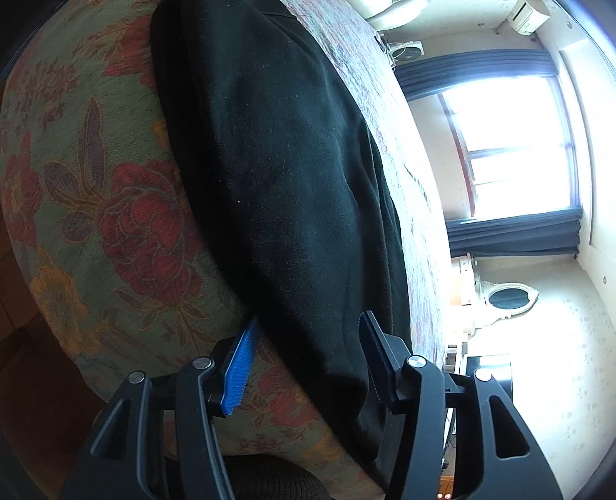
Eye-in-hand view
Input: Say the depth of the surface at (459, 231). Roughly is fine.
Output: 274cm
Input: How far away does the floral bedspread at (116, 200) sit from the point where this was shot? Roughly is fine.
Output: 6cm
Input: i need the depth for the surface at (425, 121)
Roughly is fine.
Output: 239cm
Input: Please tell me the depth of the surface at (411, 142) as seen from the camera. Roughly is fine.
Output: 74cm
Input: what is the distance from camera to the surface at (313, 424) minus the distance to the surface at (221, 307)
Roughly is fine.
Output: 4cm
